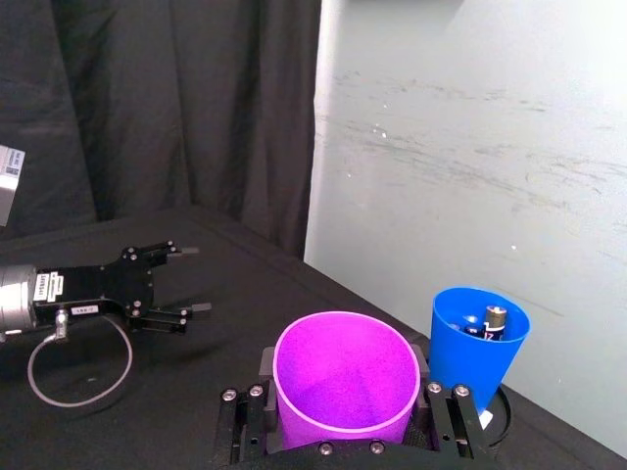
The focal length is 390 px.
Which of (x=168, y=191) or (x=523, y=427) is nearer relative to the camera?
(x=523, y=427)

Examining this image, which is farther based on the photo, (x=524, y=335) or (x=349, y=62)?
(x=349, y=62)

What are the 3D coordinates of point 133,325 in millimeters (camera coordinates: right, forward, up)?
(-168, 361, -85)

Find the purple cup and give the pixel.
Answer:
[342,377]

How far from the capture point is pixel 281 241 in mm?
1039

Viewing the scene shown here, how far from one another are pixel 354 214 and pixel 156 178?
18.37 inches

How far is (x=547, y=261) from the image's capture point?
66.0 centimetres

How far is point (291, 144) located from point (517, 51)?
1.649 feet

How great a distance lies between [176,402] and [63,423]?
102 millimetres

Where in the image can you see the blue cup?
(476, 342)

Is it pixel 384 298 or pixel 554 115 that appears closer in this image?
pixel 554 115

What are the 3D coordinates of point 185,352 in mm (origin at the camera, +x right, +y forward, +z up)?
(-152, 460, -140)

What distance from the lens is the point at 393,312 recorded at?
37.67 inches

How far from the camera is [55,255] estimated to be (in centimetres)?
65.1

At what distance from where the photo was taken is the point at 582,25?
1.794 ft

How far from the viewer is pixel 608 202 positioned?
575 millimetres

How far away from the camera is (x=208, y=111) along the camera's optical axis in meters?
0.81

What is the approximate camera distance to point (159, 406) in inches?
15.21

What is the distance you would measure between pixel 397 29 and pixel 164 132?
510 millimetres
